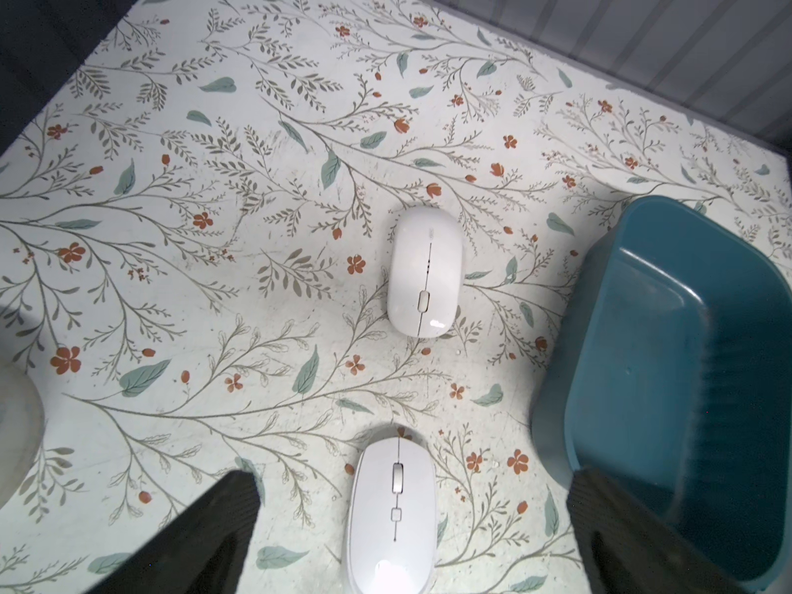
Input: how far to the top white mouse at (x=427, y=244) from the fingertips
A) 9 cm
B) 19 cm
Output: B
